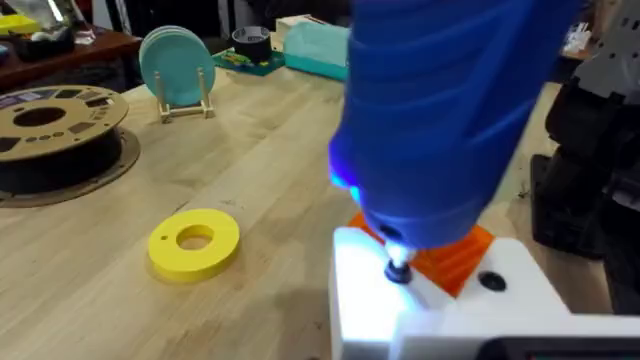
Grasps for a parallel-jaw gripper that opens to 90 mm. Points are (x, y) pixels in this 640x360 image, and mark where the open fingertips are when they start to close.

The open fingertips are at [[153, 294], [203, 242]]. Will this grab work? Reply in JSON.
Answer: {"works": true}

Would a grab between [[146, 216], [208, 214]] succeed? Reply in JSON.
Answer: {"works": false, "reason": "finger_hits_object"}

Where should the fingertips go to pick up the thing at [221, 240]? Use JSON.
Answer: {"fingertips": [[197, 246], [249, 233]]}

